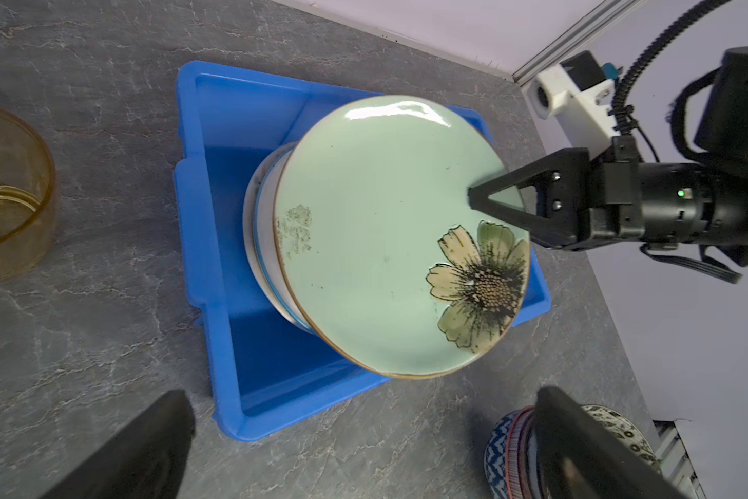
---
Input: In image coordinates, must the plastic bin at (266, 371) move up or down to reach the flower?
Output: Up
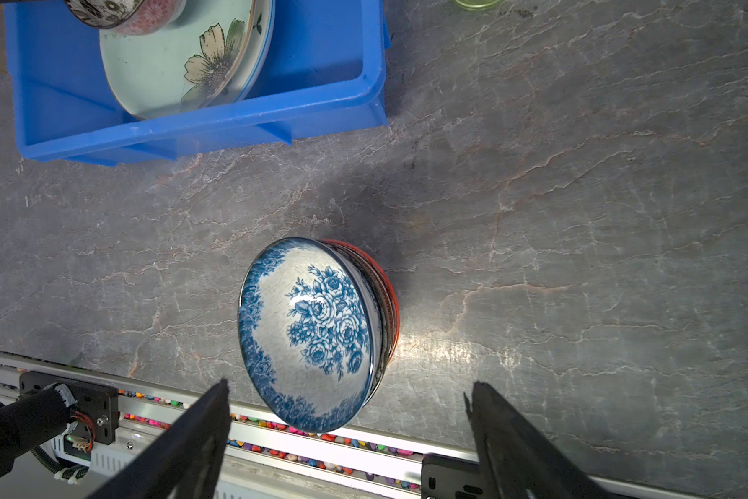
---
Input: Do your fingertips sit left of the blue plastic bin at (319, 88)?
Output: No
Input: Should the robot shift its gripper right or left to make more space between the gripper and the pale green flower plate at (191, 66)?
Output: Right
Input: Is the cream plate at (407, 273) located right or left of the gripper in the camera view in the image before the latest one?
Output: Right
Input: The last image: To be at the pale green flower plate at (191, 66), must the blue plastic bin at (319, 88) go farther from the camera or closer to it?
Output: Farther
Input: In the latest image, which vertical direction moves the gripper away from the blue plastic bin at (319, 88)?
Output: Down
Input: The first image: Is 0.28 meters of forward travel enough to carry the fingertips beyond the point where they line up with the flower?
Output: Yes
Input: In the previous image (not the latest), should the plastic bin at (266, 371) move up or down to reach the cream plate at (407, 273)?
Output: Up
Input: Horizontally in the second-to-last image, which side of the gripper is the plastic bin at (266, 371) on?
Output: Left
